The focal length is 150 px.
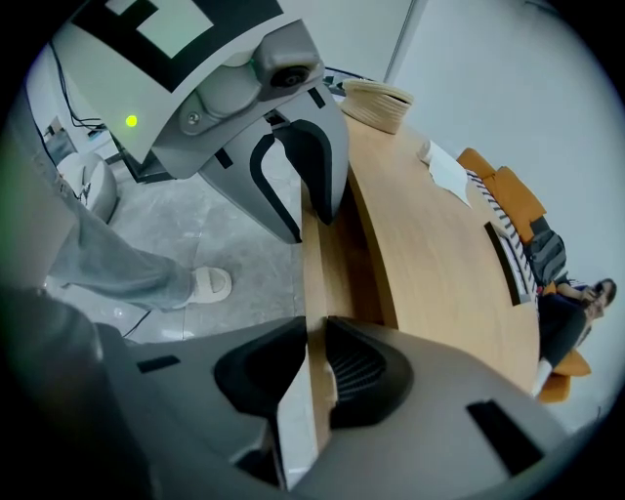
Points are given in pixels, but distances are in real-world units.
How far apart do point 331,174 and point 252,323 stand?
0.508m

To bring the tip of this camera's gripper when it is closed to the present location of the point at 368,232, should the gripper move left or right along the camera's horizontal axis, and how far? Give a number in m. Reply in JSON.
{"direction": "right", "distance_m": 0.050}

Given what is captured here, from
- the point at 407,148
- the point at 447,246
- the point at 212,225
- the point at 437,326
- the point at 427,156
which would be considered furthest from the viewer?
the point at 212,225

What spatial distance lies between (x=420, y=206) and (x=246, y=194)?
0.178 m

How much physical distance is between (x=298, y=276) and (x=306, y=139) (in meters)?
0.487

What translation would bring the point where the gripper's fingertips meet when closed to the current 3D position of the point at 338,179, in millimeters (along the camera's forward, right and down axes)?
(9, 24, -109)

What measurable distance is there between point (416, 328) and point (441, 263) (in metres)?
0.071

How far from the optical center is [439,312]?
88 mm

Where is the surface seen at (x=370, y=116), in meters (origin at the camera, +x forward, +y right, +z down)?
(0.264, 0.121, -0.300)

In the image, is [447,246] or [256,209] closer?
[256,209]

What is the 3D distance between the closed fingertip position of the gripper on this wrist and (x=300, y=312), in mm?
417

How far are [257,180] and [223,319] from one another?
1.716 ft

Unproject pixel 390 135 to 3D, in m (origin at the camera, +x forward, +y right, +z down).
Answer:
(0.287, 0.175, -0.271)

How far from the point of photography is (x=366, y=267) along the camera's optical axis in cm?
20.7

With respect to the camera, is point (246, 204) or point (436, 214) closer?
point (246, 204)

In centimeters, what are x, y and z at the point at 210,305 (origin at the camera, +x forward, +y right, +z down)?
(42.7, -37.7, 20.7)

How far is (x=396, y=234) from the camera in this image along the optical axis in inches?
4.64

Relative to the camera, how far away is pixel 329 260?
20.3cm

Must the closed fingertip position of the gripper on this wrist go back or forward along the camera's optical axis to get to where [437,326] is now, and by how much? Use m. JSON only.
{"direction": "back", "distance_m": 0.024}

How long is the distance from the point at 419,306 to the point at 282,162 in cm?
104.5

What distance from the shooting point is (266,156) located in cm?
89.7

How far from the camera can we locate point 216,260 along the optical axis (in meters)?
0.505

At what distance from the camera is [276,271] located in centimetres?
53.5

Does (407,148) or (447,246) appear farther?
(407,148)

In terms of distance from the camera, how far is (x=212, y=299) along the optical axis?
42.7 centimetres

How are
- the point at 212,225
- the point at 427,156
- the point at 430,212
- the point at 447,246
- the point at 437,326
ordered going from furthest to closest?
the point at 212,225
the point at 427,156
the point at 430,212
the point at 447,246
the point at 437,326

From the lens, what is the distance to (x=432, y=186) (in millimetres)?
189
